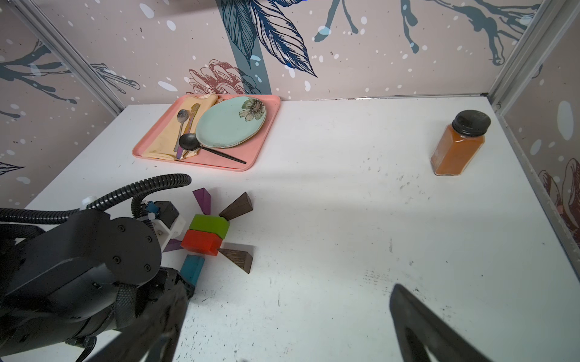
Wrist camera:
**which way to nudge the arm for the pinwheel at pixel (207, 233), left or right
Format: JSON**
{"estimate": "left"}

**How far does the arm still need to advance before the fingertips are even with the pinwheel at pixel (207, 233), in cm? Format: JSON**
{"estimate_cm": 21.8}

